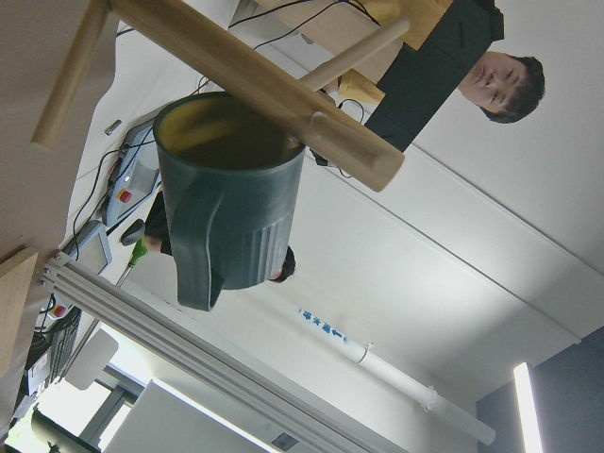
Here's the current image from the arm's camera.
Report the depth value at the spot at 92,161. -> Around 87.6 cm.
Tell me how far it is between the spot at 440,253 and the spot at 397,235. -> Just about 28.7 cm.
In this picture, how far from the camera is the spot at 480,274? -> The spot at 480,274 sits about 275.0 cm away.
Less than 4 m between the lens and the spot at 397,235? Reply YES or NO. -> YES
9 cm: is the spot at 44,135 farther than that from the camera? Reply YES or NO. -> YES
